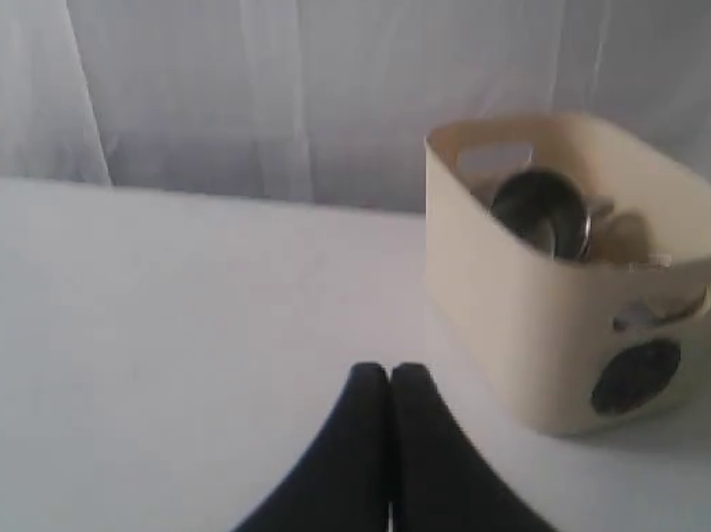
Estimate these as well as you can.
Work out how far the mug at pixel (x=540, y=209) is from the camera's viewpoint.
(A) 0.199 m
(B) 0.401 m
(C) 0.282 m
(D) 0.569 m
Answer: (D) 0.569 m
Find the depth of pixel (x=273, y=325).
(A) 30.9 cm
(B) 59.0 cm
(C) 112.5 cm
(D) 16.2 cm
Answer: (B) 59.0 cm
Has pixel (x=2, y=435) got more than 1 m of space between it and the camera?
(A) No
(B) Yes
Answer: (A) No
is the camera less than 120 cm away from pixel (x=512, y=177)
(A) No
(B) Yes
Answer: (B) Yes
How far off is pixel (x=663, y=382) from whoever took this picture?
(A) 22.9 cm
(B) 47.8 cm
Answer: (B) 47.8 cm
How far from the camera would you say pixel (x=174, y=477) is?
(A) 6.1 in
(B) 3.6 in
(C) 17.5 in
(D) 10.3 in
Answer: (C) 17.5 in
